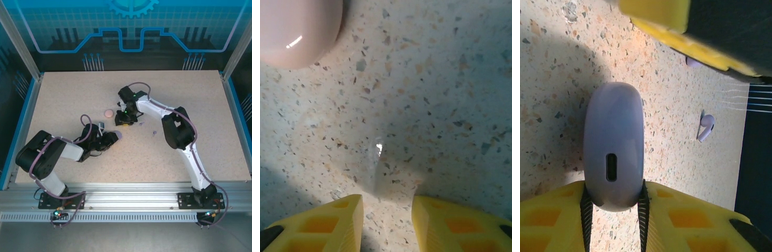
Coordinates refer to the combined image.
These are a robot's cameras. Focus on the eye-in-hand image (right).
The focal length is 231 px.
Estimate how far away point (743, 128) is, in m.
0.595
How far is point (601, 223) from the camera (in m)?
0.121
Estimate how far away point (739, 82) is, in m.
0.466
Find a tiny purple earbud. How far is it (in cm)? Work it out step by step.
Pixel: (706, 127)
Edges: (703, 140), (709, 115)
Size in pixels = sqrt((709 - 703)**2 + (140 - 115)**2) = 26 px
True size ~ 2.9 cm
Depth = focal length * true size / size in pixels = 231 * 2.9 / 26 = 25.8 cm
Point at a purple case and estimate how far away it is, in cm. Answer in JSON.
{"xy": [613, 134], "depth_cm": 7.3}
